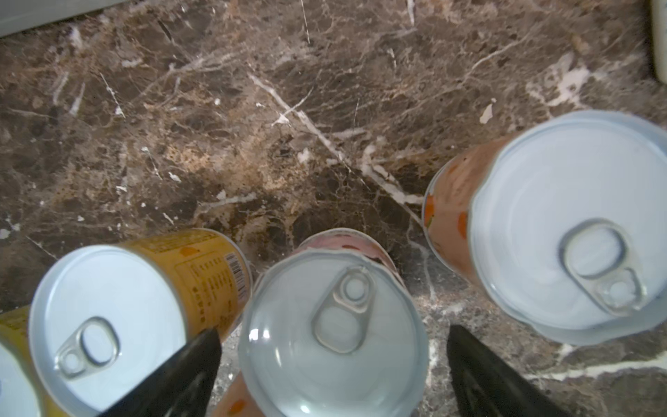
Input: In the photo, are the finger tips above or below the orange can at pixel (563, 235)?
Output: below
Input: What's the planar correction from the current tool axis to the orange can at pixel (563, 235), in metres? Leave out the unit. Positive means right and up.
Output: [0.081, 0.043]
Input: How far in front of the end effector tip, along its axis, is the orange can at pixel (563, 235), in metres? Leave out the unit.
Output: 0.006
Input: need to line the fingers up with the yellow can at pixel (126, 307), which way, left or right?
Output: left
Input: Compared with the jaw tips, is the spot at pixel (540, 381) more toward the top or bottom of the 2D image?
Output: bottom
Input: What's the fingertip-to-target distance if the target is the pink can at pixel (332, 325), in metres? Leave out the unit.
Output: 0.014
